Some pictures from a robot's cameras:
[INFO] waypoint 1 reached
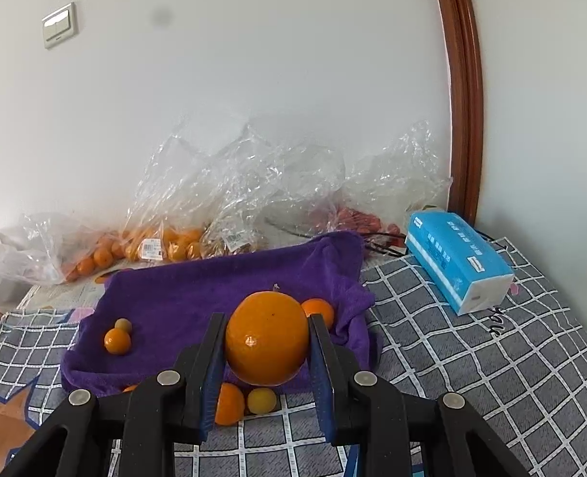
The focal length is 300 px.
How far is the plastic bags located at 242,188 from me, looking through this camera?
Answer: 0.447 m.
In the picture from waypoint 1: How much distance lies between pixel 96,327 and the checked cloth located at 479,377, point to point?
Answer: 0.448 m.
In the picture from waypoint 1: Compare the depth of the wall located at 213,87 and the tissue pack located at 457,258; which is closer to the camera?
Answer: The tissue pack.
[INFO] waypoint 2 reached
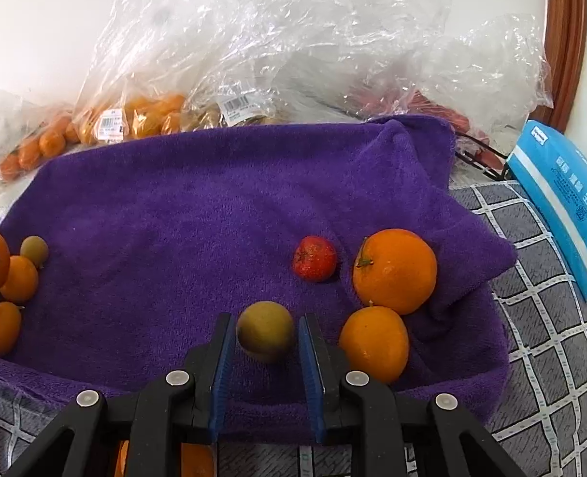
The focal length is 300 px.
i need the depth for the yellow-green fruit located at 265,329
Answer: 0.106 m.
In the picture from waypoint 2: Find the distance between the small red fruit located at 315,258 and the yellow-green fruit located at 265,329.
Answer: 0.054 m.
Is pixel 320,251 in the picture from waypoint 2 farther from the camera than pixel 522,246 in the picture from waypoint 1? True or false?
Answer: False.
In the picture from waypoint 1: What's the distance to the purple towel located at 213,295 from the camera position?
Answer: 0.395 m.
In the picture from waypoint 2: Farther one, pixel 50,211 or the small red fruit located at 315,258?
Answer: Pixel 50,211.
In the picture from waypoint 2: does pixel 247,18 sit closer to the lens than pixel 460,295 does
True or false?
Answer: False.
